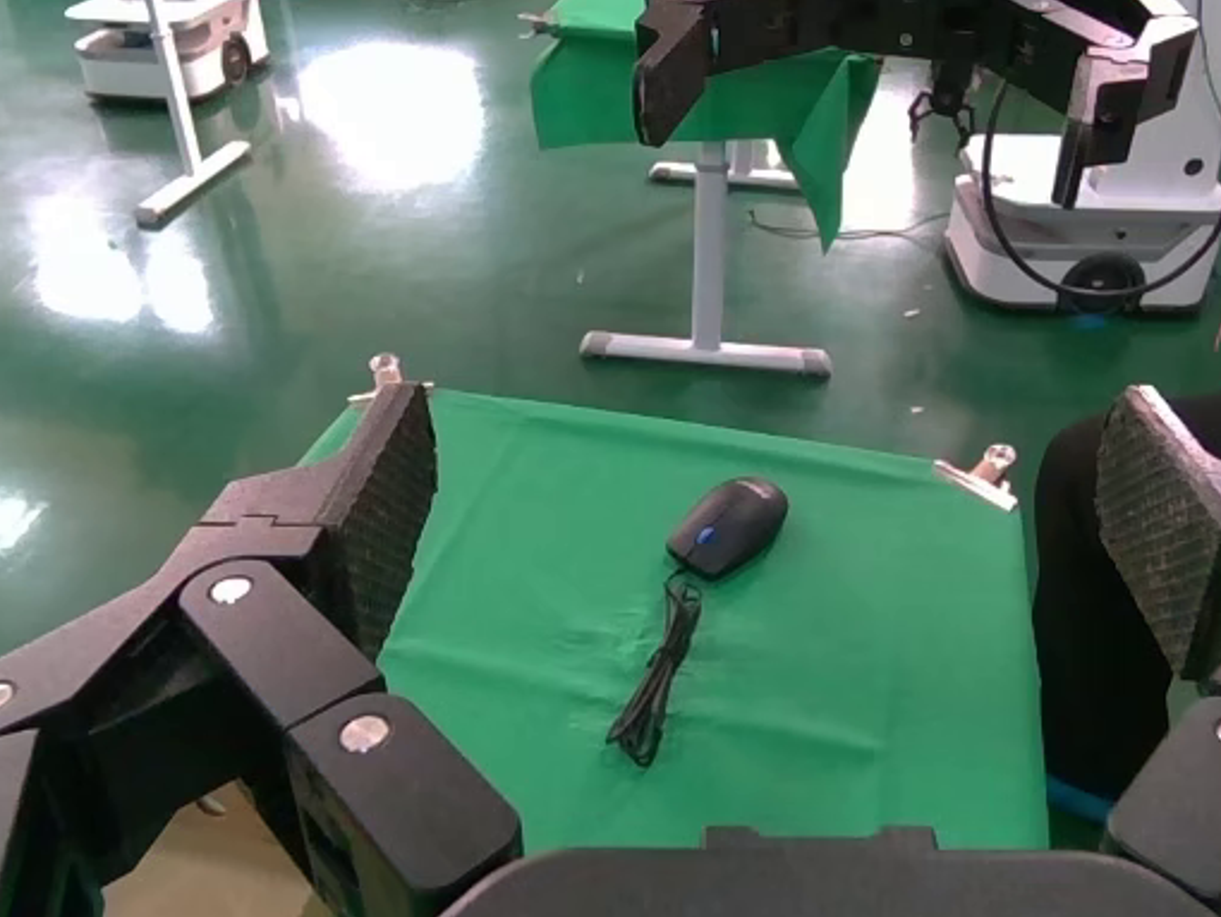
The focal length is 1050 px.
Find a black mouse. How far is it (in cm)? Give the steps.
Position in the image: (726, 532)
Edge pixels: (689, 568), (772, 485)
Apparent size = √((772 − 689)² + (568 − 485)²) = 117 px
True size ≈ 8.7 cm
Distance = focal length × true size / apparent size = 1050 × 8.7 / 117 = 78.1 cm
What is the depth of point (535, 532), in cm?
77.1
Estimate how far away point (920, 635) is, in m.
0.703
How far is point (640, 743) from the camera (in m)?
0.614
